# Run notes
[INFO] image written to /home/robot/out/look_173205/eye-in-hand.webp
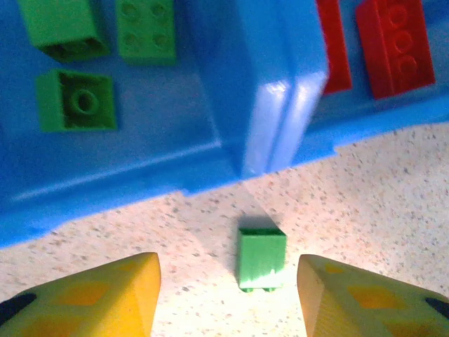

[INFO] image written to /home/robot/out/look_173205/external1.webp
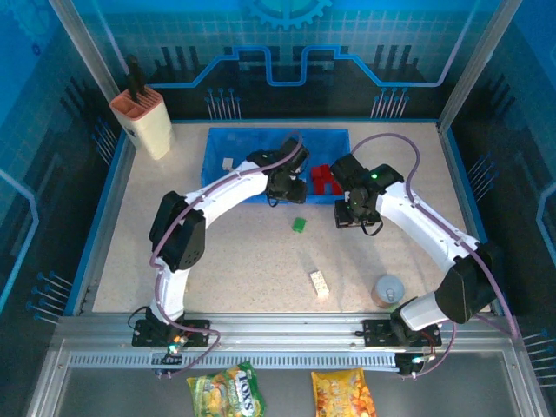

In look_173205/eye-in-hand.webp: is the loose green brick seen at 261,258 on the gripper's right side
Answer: Yes.
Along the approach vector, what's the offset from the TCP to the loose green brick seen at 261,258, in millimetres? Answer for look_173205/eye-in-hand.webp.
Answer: Looks like 70 mm.
